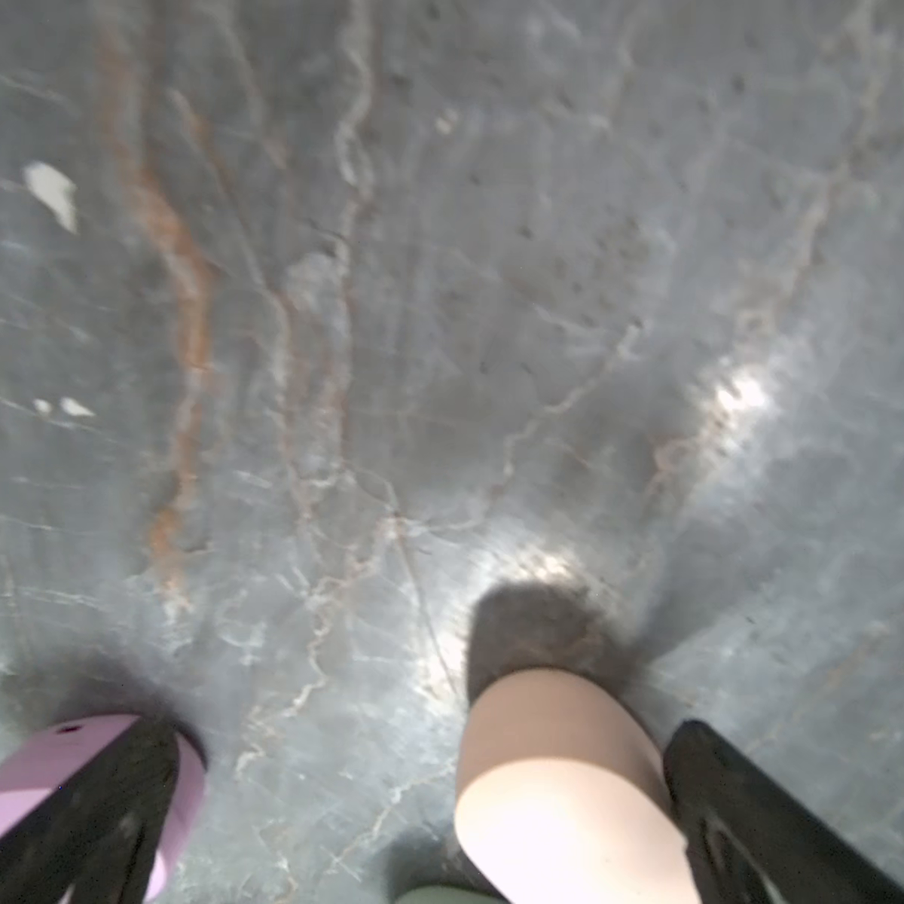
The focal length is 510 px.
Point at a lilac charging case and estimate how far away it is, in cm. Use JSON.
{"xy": [60, 748], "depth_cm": 12.8}
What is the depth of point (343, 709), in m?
0.128
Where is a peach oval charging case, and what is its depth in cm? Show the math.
Location: (568, 833)
Edge pixels: (457, 786), (666, 786)
Size in pixels = 666 − 457 = 209 px
Physical size ≈ 3.9 cm
Distance from the camera = focal length × physical size / size in pixels = 510 × 3.9 / 209 = 9.5 cm
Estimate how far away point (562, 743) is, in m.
0.094
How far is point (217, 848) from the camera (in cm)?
15.9
